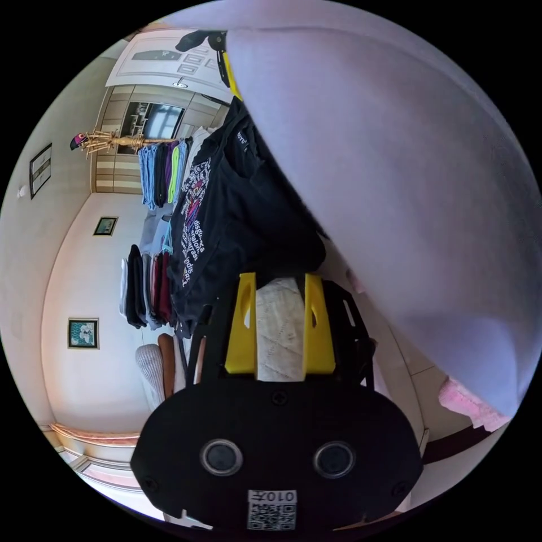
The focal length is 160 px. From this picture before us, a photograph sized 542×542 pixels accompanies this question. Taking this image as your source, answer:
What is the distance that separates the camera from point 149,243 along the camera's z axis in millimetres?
2657

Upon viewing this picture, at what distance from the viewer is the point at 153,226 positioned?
111.83 inches
